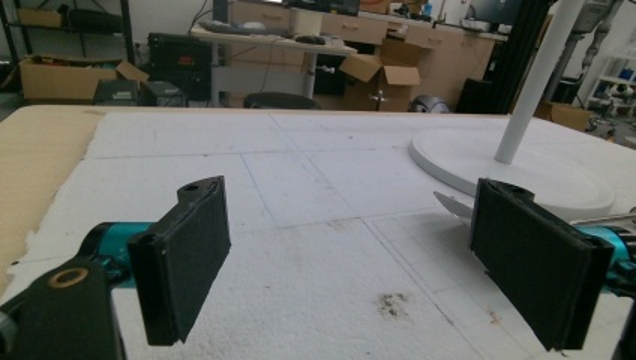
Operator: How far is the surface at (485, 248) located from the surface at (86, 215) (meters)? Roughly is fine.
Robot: It's about 0.23 m.
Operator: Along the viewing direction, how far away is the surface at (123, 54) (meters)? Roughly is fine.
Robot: It's about 2.78 m away.
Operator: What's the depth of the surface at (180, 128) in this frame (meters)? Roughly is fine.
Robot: Somewhere near 0.36 m.
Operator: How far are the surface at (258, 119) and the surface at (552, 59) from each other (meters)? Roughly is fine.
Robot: Roughly 0.33 m.
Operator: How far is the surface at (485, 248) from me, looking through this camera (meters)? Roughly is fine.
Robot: I'd estimate 0.10 m.
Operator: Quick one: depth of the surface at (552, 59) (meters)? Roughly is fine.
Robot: It's about 0.32 m away.
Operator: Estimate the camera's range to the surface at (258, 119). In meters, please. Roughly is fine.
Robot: Close to 0.43 m.
